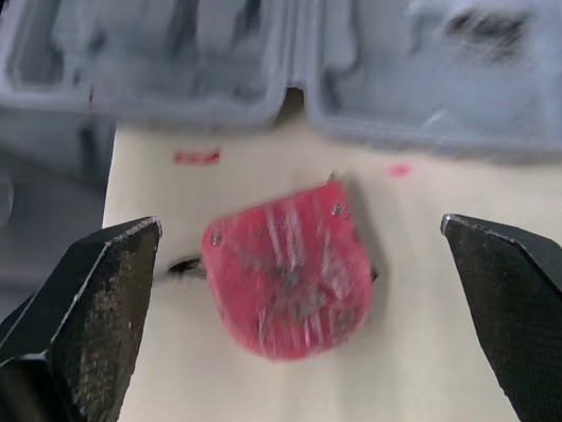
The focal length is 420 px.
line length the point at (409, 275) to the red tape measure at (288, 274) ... 5.4 centimeters
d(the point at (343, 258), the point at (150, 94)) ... 10.6 centimeters
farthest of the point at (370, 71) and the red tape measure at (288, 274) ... the point at (370, 71)
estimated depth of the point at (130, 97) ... 17.4 centimeters
